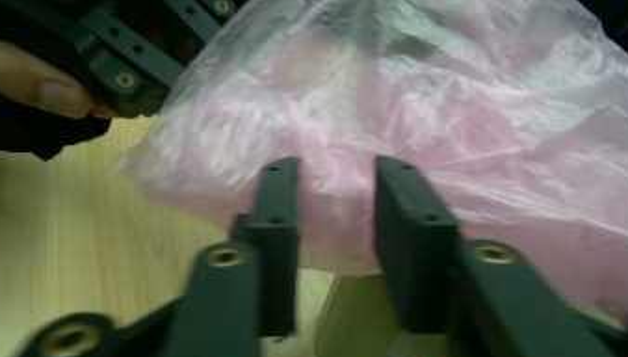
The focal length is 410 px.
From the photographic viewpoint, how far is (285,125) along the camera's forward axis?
12.3cm

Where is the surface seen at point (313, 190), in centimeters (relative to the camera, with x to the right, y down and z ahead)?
(0.0, 0.3, 10.6)

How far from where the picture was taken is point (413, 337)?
0.179 meters

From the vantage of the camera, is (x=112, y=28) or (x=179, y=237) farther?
(x=179, y=237)

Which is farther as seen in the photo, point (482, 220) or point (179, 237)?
point (179, 237)

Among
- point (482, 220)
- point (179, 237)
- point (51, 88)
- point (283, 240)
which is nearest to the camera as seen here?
point (283, 240)

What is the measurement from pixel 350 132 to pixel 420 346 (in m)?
0.104

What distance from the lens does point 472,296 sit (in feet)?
0.206

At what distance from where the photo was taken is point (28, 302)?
0.260m

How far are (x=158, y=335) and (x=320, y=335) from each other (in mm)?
238

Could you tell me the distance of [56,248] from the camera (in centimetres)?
29.2

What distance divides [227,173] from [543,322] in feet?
0.269

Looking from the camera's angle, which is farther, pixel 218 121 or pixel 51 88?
pixel 51 88

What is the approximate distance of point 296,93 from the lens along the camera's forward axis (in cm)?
13.4

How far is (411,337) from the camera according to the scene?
18.0 cm

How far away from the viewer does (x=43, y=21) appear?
136 mm

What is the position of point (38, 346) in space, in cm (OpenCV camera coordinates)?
(-3.8, 2.3, 5.5)

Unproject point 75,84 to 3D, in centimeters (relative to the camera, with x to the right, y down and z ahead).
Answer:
(-9.5, -3.7, 15.6)

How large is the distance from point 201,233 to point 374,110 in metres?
0.244

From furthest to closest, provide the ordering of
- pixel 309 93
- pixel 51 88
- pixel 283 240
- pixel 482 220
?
pixel 51 88, pixel 309 93, pixel 482 220, pixel 283 240

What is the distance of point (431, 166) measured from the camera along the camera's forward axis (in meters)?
0.118

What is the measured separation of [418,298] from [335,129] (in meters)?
0.065

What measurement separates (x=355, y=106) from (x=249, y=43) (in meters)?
0.044
